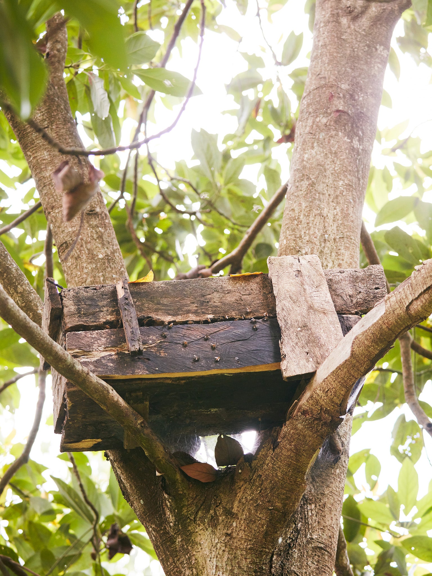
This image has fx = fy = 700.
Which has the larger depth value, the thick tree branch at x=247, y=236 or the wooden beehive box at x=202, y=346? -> the thick tree branch
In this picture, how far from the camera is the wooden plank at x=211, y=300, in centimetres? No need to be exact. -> 116cm
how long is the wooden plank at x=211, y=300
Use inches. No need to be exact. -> 21in
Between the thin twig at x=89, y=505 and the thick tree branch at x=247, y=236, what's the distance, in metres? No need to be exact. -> 0.78m
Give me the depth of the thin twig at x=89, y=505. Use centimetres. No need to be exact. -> 176cm
